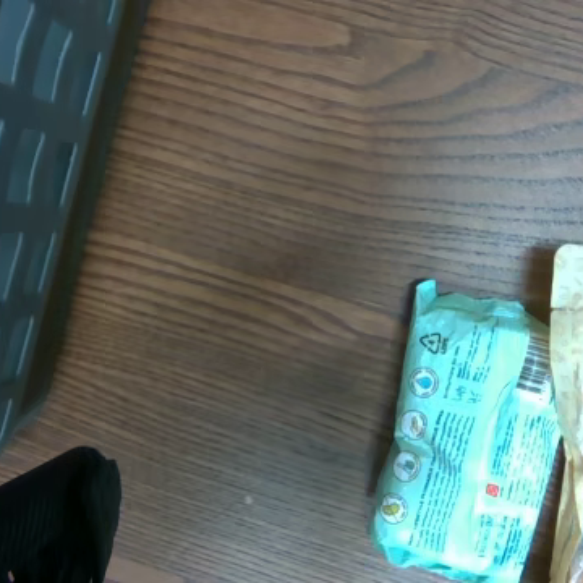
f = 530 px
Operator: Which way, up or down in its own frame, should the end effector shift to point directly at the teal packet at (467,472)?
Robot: Down.
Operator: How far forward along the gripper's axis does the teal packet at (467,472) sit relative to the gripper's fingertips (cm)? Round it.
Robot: Roughly 10 centimeters.
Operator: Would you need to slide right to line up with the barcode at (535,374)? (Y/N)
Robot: Y.
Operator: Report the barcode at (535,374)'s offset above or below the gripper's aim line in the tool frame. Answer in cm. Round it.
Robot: 6 centimeters down.
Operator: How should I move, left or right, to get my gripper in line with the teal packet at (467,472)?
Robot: Right.
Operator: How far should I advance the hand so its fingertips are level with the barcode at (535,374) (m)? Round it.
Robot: Roughly 0.12 meters.
